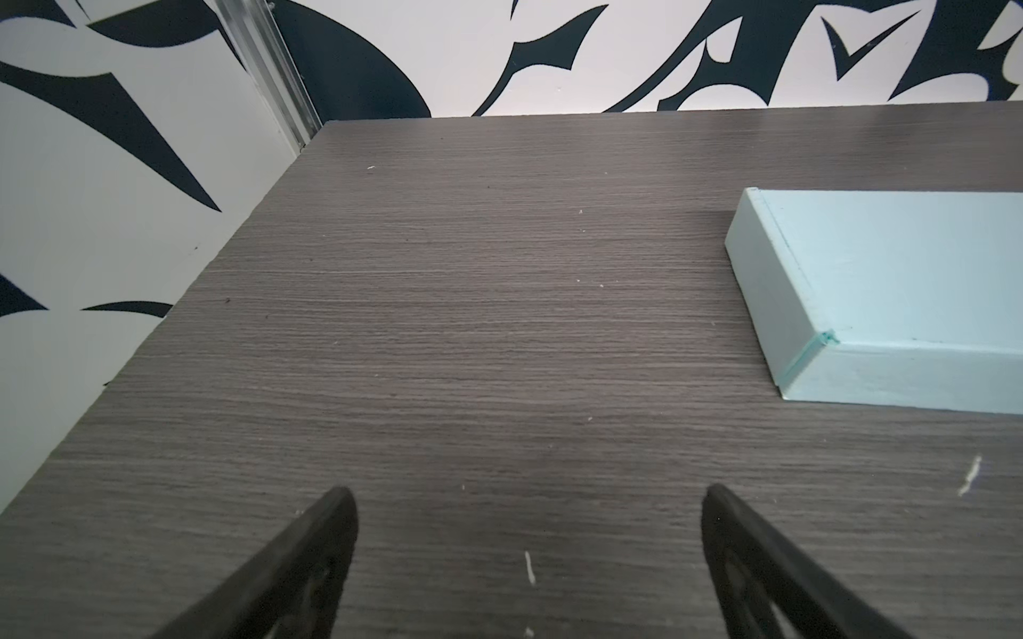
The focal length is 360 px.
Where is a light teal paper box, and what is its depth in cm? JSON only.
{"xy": [882, 280], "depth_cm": 16.5}
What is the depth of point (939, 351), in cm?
14.3
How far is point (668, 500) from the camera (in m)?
0.151
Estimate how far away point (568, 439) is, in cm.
16.9
